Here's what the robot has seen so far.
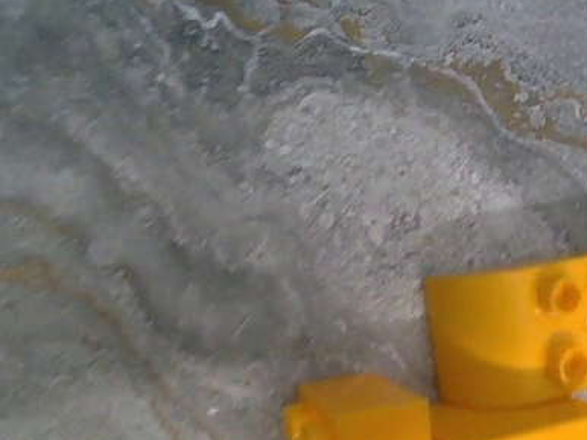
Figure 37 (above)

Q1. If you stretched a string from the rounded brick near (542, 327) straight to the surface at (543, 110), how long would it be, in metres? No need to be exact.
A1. 0.06 m.

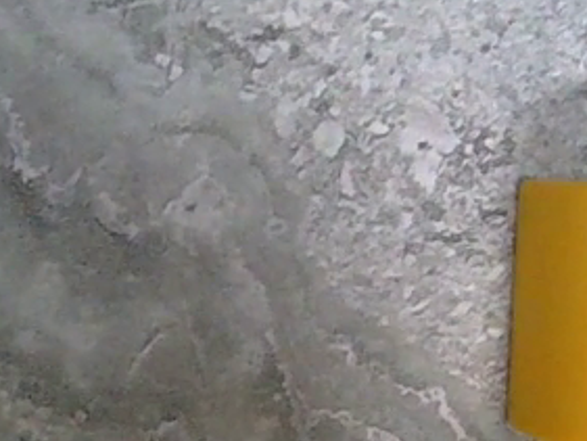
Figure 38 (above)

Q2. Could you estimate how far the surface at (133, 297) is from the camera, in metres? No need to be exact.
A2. 0.09 m.

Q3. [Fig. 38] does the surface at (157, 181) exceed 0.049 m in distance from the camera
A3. Yep.

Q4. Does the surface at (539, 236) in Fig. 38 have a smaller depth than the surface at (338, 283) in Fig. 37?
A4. Yep.

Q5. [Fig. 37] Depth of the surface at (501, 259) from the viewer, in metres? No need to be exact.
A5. 0.15 m.

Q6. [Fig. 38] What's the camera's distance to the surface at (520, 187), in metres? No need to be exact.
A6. 0.10 m.

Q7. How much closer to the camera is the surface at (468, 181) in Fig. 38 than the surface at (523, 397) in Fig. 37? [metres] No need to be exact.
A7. 0.03 m.

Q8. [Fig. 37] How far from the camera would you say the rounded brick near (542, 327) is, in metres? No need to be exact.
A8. 0.13 m.

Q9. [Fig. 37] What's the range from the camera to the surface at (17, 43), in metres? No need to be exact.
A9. 0.13 m.

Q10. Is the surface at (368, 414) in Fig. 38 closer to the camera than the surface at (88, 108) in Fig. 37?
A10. Yep.

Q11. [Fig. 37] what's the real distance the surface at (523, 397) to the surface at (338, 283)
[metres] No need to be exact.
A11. 0.05 m.

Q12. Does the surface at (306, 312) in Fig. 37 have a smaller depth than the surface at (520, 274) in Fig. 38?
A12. Nope.

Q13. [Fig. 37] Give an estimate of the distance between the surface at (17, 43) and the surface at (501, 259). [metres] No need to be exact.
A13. 0.12 m.

